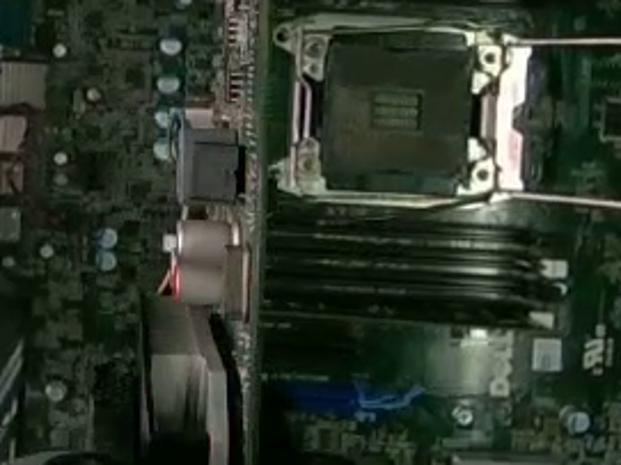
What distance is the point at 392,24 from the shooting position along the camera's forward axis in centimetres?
36.4

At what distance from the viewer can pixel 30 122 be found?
327mm

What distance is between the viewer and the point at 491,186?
374mm

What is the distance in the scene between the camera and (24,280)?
1.160ft

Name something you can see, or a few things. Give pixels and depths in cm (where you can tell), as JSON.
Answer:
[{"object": "CPU socket", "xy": [390, 108], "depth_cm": 36.8}, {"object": "gpu", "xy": [211, 191]}]

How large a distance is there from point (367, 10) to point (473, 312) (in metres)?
0.13

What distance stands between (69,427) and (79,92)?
0.444ft

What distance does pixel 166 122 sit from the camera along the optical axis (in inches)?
13.72

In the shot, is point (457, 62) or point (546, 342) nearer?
point (457, 62)

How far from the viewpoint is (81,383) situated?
36.4 centimetres

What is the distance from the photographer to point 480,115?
374 millimetres

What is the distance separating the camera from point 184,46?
0.35 meters

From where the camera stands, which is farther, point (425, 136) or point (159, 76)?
point (425, 136)

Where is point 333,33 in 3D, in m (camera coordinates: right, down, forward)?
(0.009, -0.079, 0.359)

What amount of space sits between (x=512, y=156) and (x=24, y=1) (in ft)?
0.66

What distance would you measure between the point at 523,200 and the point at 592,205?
3.7 cm

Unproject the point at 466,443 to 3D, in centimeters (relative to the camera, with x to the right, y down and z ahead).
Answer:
(6.1, 8.4, 39.2)

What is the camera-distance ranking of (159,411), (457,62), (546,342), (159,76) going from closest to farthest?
(159,411), (159,76), (457,62), (546,342)
